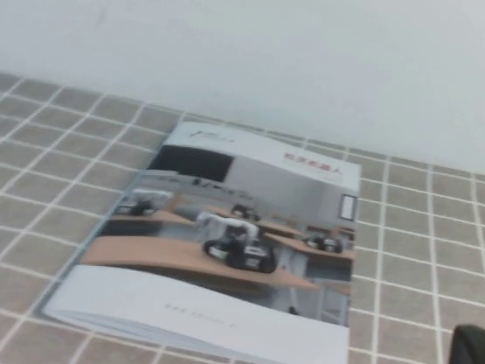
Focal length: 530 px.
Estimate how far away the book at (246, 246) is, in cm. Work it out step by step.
Real size ≈ 20.6 cm
Endpoints: (107, 218), (351, 267)
Apparent size = √((351 − 107)² + (267 − 218)²) = 249 px
Depth = focal length × real size ÷ apparent size = 530 × 20.6 ÷ 249 = 43.8 cm
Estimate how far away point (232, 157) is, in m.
0.537
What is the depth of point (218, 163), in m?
0.523
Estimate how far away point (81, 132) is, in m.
0.540
